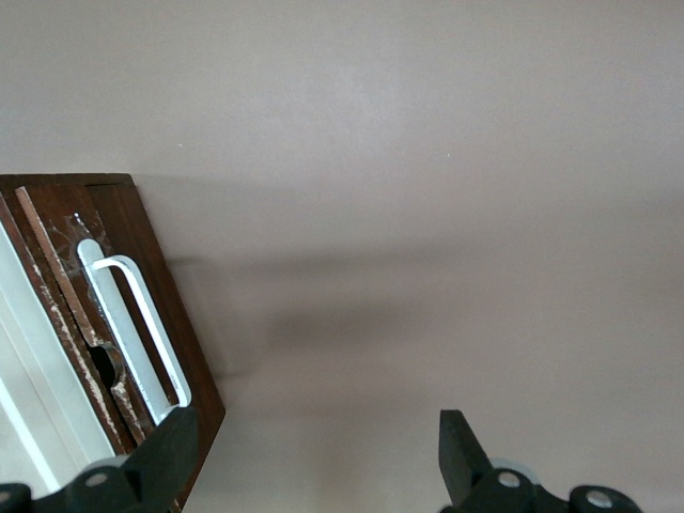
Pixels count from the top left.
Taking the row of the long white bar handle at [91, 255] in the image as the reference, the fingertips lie below it.
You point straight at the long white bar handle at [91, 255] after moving 22.0 cm to the left and 2.2 cm up.
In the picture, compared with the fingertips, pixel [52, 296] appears higher.
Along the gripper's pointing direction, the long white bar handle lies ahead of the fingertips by 22.4 cm.
